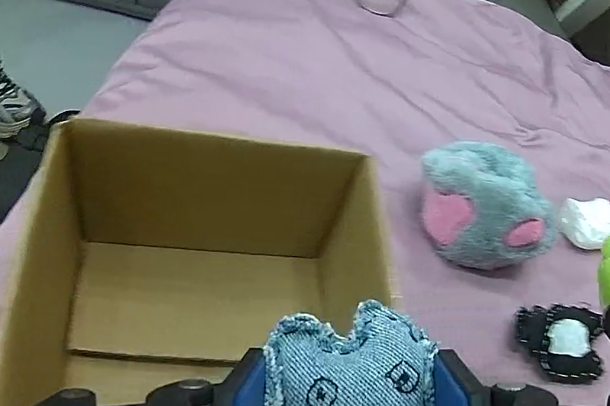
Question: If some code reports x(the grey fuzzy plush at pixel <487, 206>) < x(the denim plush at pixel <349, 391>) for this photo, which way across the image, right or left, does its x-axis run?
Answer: left

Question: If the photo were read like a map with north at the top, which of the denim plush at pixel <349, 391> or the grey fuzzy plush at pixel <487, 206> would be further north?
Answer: the grey fuzzy plush

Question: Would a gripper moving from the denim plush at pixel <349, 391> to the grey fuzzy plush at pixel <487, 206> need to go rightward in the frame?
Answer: yes

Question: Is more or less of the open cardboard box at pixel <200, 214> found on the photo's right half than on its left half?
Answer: less

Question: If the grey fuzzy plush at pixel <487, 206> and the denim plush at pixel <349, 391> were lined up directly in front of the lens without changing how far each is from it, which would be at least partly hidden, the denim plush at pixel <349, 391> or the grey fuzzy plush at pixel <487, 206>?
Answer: the grey fuzzy plush

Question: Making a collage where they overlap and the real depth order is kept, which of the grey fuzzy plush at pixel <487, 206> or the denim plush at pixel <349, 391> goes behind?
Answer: the grey fuzzy plush

